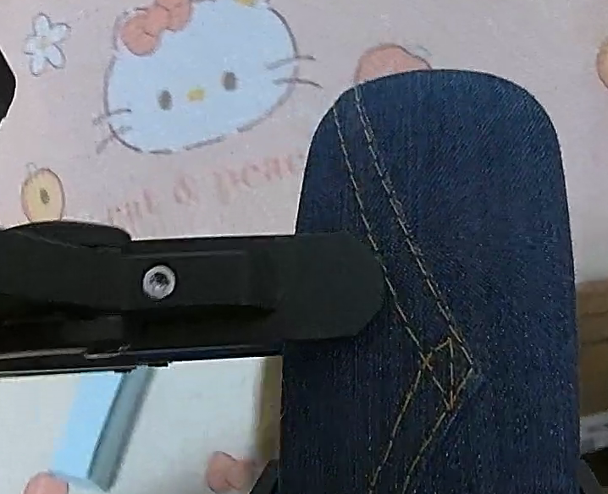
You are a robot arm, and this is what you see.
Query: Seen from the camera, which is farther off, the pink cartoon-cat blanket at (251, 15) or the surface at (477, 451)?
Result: pink cartoon-cat blanket at (251, 15)
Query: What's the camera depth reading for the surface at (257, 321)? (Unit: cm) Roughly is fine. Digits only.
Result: 9
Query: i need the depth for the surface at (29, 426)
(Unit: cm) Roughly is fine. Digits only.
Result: 39
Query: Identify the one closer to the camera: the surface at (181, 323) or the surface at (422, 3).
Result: surface at (181, 323)
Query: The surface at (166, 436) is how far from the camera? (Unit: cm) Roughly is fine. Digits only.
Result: 35
